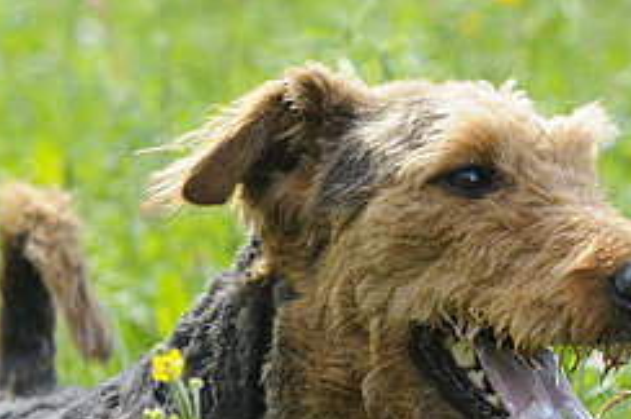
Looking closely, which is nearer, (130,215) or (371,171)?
(371,171)

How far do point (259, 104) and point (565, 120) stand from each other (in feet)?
2.82

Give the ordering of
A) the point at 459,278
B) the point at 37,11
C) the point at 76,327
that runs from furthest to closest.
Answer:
the point at 37,11, the point at 76,327, the point at 459,278

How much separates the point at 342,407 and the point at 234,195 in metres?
0.73

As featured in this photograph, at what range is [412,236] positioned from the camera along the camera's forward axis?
7159 millimetres

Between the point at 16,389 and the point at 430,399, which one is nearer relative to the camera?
the point at 430,399

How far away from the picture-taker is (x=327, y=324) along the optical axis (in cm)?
712

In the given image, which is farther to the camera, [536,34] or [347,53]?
[536,34]

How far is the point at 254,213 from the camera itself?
25.0 ft

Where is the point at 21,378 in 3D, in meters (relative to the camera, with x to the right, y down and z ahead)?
(-0.86, 0.50, 10.21)

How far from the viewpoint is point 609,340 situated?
6.78m

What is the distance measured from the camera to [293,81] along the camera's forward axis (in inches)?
296

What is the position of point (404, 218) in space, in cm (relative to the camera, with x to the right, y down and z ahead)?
(18, 2, 718)

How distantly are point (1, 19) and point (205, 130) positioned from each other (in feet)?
33.5

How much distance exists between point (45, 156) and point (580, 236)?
6.95 metres

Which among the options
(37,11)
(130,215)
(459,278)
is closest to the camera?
(459,278)

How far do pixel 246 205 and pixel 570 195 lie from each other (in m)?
0.75

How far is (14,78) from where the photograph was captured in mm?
16008

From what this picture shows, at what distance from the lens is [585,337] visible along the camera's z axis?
675 cm

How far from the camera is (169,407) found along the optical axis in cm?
701

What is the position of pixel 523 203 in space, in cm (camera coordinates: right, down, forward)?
(43, -1, 726)

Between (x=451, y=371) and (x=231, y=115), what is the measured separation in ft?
2.94

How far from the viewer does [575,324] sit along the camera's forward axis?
265 inches
